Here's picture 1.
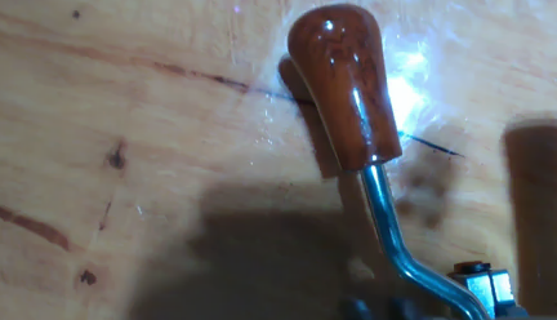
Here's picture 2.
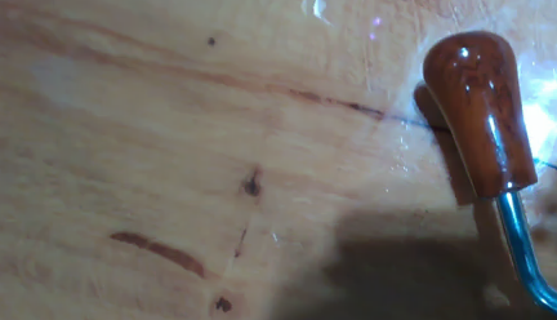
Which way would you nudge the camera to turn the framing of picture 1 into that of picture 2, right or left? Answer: left
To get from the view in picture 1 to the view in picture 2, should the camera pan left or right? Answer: left
